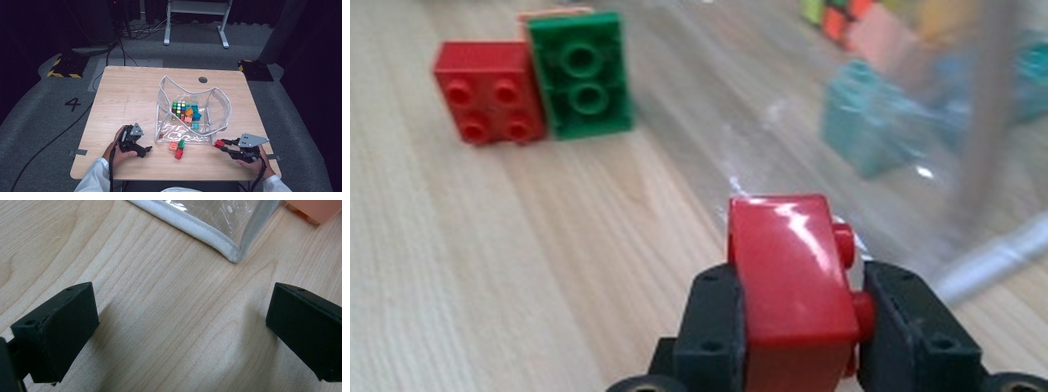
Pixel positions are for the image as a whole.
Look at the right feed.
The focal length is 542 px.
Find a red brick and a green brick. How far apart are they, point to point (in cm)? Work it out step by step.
Red brick: pixel (487, 90), depth: about 19.3 cm
Green brick: pixel (582, 73), depth: about 19.7 cm
Gap across the image: about 3.4 cm
Depth gap = 19.7 - 19.3 = 0.4 cm
Distance = sqrt(gap across the image^2 + depth gap^2) = sqrt(3.4^2 + 0.4^2) = 3.4 cm
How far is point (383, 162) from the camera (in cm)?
20.0
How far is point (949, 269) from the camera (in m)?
0.186
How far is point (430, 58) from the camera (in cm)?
24.1
